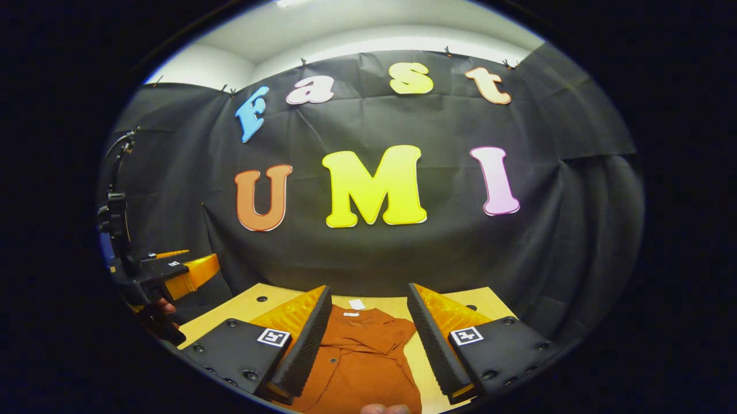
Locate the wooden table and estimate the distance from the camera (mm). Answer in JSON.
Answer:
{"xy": [244, 307], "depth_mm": 556}

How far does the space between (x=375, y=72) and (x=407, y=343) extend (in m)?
1.26

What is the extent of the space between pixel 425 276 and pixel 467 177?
0.47 metres

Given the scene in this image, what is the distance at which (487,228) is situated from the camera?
62.6 cm

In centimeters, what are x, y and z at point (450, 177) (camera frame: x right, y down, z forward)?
(30.7, -14.6, 64.6)

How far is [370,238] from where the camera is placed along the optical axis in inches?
26.65

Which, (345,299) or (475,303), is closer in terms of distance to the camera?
(475,303)

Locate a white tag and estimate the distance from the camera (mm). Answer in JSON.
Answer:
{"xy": [357, 304], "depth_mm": 664}

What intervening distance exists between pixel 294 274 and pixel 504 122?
50.48 inches

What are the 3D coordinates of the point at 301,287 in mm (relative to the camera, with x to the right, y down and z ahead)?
(-320, 405, 761)

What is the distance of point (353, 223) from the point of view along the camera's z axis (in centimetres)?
68.3

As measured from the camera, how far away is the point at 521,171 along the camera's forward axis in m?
0.60

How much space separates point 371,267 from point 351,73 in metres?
1.03

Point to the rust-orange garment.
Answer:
(360, 356)

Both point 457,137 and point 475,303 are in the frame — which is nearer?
point 475,303

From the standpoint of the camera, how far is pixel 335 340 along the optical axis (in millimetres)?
410

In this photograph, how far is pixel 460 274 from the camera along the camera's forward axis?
65.8cm

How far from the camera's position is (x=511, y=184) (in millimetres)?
605

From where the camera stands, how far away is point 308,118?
687mm
